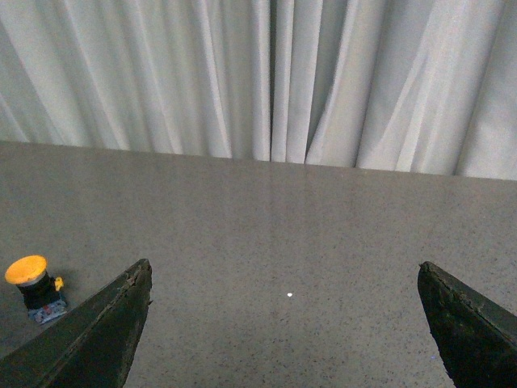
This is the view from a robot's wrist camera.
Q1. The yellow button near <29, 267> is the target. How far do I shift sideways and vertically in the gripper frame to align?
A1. Go 0.251 m left and 0.162 m down.

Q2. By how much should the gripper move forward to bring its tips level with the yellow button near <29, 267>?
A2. 0.178 m more.

